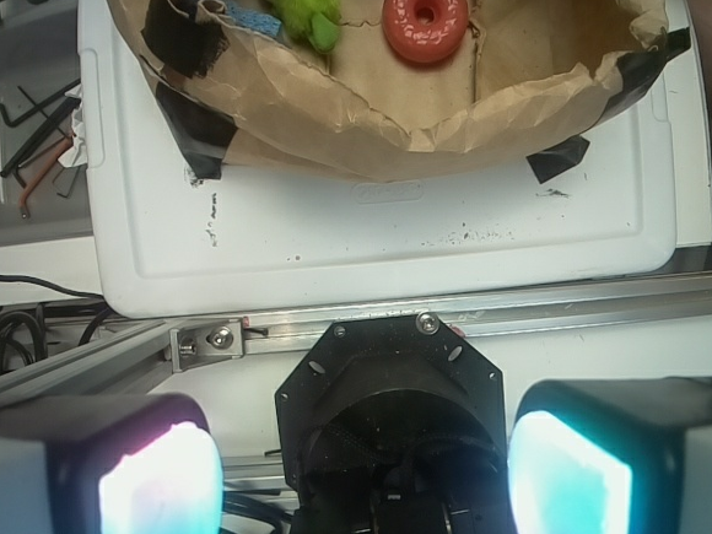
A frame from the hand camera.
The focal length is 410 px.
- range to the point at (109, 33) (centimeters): 25.6
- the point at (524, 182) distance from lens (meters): 0.270
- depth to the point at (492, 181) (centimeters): 27.0
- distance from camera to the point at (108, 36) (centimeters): 25.6
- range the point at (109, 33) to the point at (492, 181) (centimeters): 27.5
